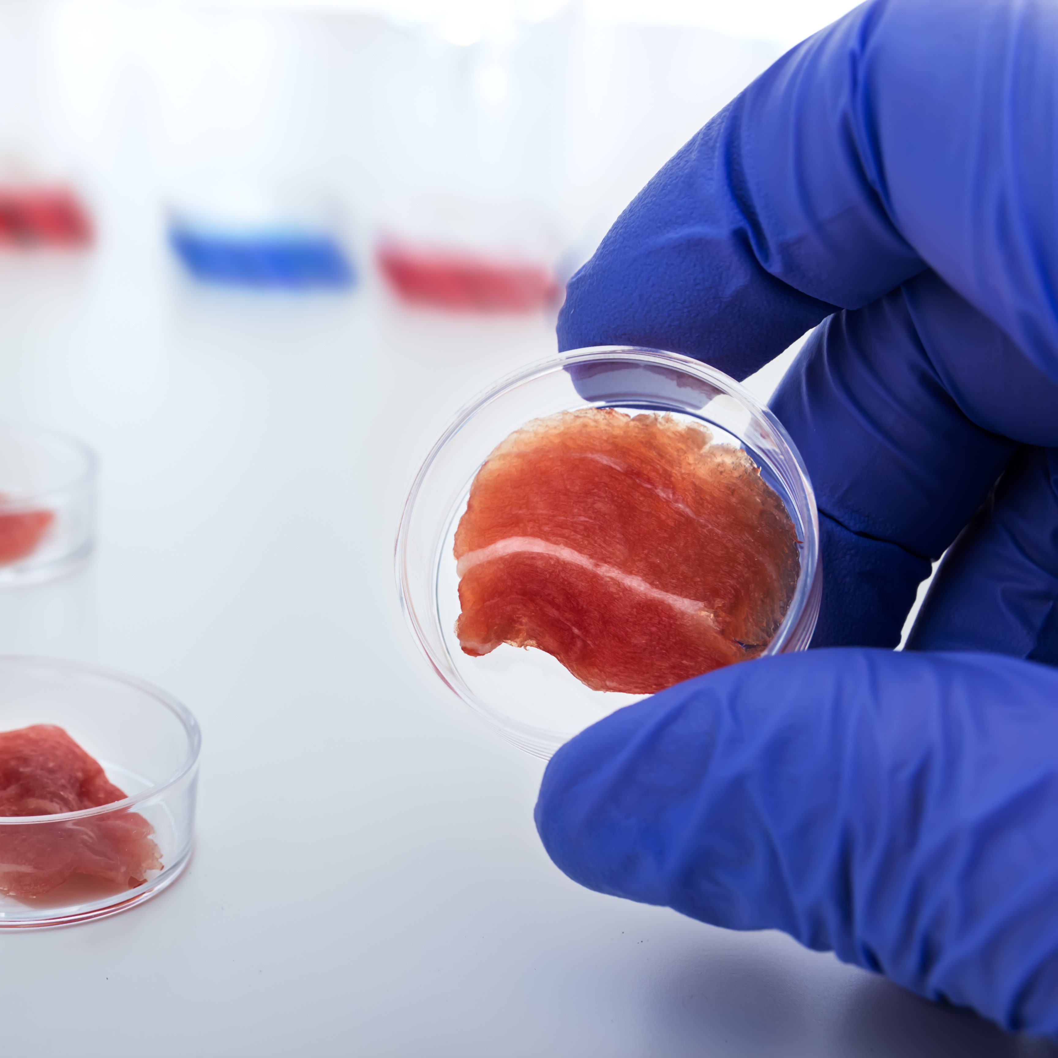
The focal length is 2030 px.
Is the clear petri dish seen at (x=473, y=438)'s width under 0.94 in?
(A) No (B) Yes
A
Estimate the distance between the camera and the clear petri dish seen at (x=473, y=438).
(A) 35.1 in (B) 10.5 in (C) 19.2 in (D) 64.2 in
B
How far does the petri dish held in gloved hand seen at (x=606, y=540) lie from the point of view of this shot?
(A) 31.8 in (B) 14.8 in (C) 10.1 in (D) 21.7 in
C
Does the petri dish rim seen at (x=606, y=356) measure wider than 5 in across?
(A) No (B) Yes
A
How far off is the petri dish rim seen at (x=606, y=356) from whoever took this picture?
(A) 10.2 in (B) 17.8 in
A
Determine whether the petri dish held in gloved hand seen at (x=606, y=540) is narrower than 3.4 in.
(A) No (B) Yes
B
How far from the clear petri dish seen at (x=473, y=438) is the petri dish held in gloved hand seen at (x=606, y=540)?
0.9 in
